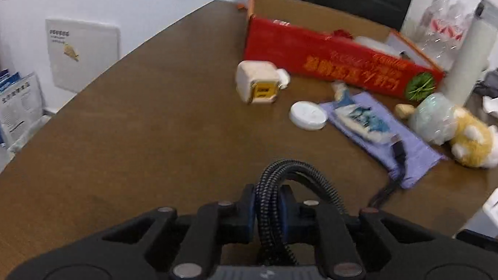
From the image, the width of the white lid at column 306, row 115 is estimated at 4 cm.
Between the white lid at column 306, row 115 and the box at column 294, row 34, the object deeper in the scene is the box.
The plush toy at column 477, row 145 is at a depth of 27 cm.
